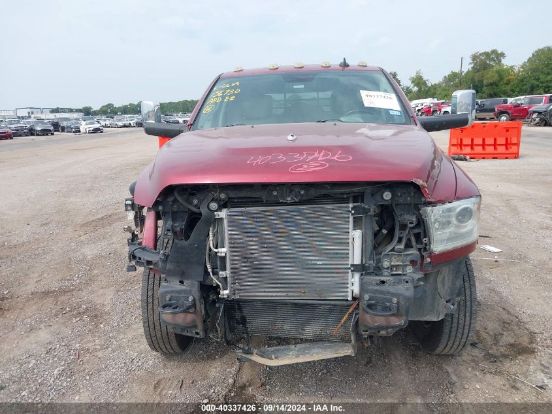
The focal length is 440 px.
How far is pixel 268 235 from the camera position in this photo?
235 cm

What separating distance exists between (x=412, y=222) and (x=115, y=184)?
904cm

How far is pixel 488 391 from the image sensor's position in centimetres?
265

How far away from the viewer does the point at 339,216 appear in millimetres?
2307

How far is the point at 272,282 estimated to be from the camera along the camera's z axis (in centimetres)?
240

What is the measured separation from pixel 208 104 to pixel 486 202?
5.57 m

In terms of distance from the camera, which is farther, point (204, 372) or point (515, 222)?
point (515, 222)

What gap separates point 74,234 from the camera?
610cm

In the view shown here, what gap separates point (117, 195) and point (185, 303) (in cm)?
707

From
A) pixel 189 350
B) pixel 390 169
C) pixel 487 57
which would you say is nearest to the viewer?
pixel 390 169

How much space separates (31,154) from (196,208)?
20.5 metres

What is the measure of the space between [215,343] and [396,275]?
160cm

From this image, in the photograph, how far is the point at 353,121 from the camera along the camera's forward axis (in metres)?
3.39

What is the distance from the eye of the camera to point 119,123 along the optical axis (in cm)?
6269

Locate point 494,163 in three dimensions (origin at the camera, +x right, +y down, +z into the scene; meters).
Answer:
(6.08, -1.22, 12.23)

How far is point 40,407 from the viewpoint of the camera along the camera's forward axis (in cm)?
261

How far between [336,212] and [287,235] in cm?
29

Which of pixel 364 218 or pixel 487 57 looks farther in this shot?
pixel 487 57

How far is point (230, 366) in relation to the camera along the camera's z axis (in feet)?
9.75

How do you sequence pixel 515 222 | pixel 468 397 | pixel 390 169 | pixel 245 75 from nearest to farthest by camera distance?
pixel 390 169 → pixel 468 397 → pixel 245 75 → pixel 515 222

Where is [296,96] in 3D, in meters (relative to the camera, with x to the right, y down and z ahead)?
(0.17, -0.94, 3.72)

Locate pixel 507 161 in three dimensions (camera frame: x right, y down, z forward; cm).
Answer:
(660, -130, 1248)

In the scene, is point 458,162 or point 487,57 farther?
point 487,57
